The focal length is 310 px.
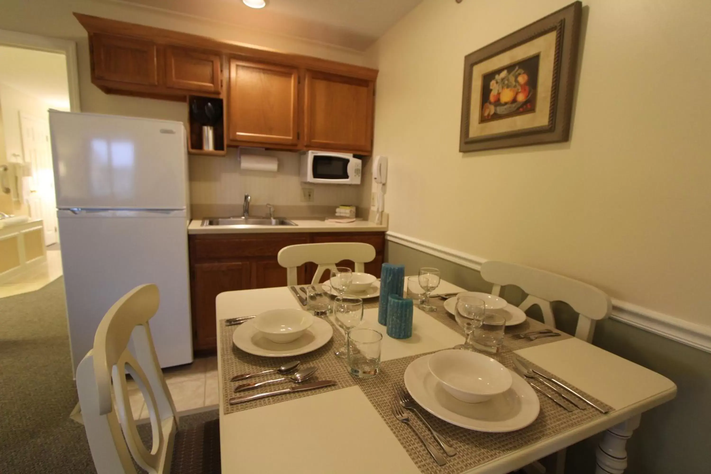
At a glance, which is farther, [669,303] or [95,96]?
[95,96]

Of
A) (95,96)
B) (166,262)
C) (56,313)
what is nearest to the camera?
(166,262)

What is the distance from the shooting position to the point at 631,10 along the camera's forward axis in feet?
3.34

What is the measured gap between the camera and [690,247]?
901 millimetres

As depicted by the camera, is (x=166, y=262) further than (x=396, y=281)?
Yes

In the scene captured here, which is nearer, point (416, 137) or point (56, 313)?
point (416, 137)

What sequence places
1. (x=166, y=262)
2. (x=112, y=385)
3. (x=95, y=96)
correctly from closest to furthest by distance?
(x=112, y=385), (x=166, y=262), (x=95, y=96)

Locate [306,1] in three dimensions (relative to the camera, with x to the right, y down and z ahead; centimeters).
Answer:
(-32, -156, 208)

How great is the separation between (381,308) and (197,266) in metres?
1.53

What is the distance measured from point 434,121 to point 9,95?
20.2 feet

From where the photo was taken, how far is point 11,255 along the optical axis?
3676 mm

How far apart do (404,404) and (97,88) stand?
113 inches

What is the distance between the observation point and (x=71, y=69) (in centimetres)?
214

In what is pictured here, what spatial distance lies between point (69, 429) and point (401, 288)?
178 centimetres

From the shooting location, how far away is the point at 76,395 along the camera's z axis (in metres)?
1.85

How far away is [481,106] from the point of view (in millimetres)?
1559

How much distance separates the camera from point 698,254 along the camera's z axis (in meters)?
0.89

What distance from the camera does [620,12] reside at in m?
1.04

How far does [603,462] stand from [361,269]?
116 cm

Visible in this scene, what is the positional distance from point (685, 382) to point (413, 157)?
5.46 feet

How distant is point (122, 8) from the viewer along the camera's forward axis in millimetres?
2186

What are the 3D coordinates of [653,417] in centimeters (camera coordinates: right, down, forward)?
(92, 56, 97)

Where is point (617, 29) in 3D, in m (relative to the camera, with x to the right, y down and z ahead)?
(0.88, -0.70, 1.06)
